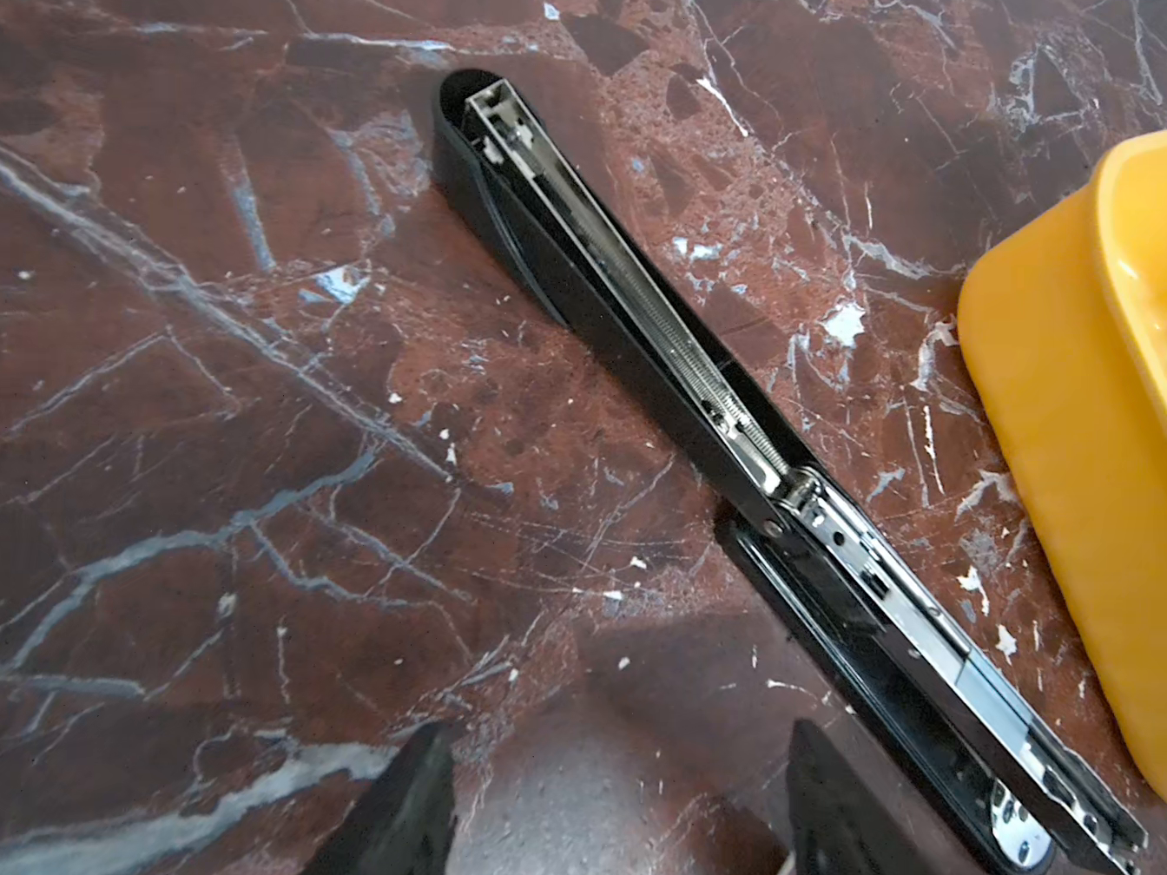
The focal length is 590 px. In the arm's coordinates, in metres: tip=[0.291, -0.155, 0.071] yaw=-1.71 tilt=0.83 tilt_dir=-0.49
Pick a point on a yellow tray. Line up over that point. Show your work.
Yellow tray: at (1139, 365)
Where the gripper would land: (526, 705)
Gap right in the image: about 0.166 m
Gap up in the image: about 0.087 m
Image right, in the arm's axes = (cos(yaw), sin(yaw)) = (cos(-1.71), sin(-1.71)) = (-0.139, -0.990)
Image up, in the arm's axes = (-sin(yaw), cos(yaw)) = (0.990, -0.139)
Move = gap right * image right + gap up * image up = 0.166 * (-0.139, -0.990) + 0.087 * (0.990, -0.139) = (0.063, -0.176) m
Goal = tip + move = (0.291, -0.155) + (0.063, -0.176) = (0.354, -0.331) m
Length of the move = sqrt(0.063^2 + (-0.176)^2) = 0.187 m
Lined up before the move (within 0.02 m)? 0.187 >= 0.02, so no
